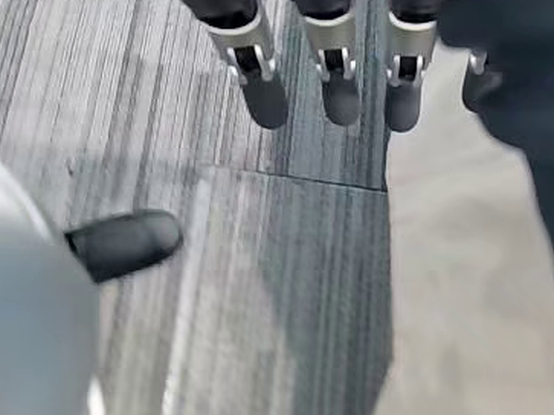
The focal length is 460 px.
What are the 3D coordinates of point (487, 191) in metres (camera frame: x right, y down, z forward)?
(0.135, -0.009, 0.278)

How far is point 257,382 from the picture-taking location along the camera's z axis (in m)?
0.540

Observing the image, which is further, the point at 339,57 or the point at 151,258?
the point at 151,258

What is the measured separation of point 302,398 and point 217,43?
0.485 m

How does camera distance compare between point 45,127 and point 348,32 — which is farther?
point 45,127

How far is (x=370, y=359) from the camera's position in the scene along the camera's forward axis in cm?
55.0

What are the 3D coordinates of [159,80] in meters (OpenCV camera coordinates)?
(-0.130, -0.146, 0.549)

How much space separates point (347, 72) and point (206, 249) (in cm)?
39.8

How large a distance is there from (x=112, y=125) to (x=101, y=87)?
4.4 centimetres

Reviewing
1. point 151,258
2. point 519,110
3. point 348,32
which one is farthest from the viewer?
point 151,258

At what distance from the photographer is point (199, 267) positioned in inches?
21.31

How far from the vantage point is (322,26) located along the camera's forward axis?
14.4 cm

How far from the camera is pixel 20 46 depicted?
0.539 m

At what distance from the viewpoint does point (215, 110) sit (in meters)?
0.553

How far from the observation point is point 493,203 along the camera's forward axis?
0.891 ft

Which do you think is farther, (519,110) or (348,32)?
(348,32)

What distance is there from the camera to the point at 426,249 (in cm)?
32.3

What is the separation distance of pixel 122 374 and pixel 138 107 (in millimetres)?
281

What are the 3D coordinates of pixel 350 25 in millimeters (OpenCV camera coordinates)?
(24, -60, 146)

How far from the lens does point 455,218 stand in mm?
300

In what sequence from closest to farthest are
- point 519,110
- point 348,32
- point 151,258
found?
point 519,110, point 348,32, point 151,258

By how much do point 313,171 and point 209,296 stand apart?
18.1cm
